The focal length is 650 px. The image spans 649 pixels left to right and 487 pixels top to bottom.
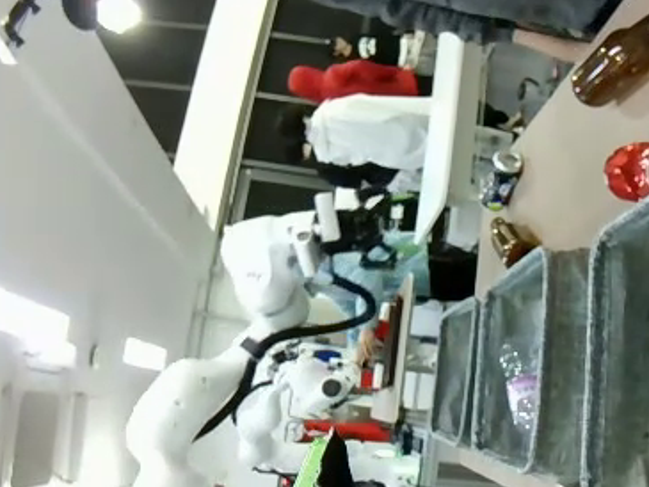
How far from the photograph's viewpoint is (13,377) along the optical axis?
2741 millimetres

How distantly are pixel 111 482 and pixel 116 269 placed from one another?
1.44 m

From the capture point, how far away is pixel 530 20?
79.4cm

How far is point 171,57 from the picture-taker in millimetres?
5643

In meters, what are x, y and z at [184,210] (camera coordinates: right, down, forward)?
(-1.204, -0.281, 5.459)

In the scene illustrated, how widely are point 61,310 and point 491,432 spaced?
115.86 inches

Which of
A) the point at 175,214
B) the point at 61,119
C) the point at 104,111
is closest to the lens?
the point at 61,119

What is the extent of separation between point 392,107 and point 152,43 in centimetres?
286.6

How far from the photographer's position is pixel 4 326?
8.725 feet

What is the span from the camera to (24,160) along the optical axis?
273.1cm

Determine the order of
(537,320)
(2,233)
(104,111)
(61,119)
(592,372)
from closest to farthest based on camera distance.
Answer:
1. (592,372)
2. (537,320)
3. (2,233)
4. (61,119)
5. (104,111)

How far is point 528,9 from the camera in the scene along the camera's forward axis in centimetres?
77.1

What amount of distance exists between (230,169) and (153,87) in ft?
3.35

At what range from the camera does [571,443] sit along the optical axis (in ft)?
1.73

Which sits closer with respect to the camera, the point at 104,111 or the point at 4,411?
the point at 4,411

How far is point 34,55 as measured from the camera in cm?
267.3

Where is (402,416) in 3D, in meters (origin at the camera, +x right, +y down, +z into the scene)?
(0.327, 0.743, 2.697)

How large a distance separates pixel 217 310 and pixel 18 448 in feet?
10.88

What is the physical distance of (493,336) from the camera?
2.792 feet

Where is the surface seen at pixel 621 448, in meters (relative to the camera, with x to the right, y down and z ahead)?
(0.227, 0.160, 0.449)

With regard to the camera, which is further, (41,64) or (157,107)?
(157,107)

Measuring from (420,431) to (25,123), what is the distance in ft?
7.14

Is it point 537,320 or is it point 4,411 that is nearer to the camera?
point 537,320
